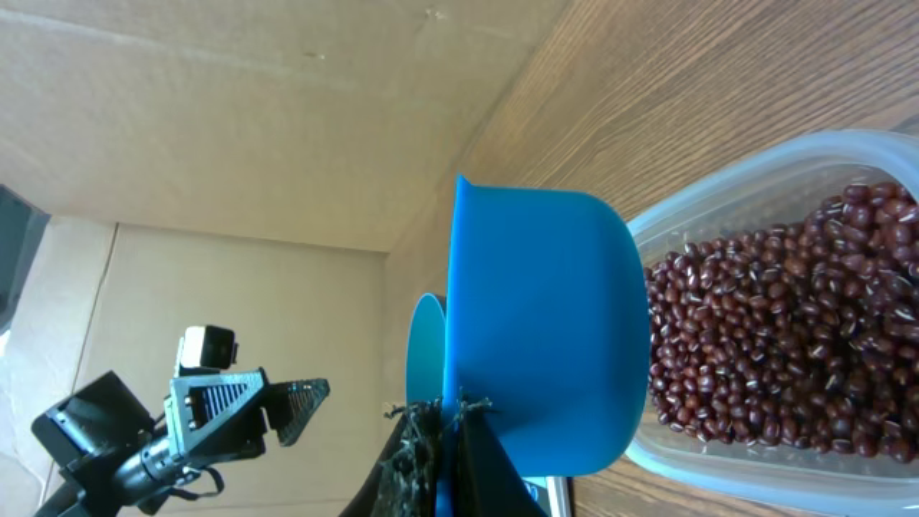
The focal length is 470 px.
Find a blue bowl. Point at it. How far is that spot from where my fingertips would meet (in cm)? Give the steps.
Where the fingertips would meet: at (454, 427), depth ≈ 9.5 cm
Blue bowl: at (547, 300), depth ≈ 10.2 cm
Forward = object depth - fingertip depth = 10.2 - 9.5 = 0.7 cm
Right of the fingertips ≈ 2.0 cm
Down from the fingertips ≈ -2.5 cm
Distance = √(forward² + right² + down²) = √(0.7² + 2.0² + (-2.5)²) = 3.3 cm
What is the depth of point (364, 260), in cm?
125.3
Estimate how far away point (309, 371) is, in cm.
115.8
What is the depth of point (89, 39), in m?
0.495
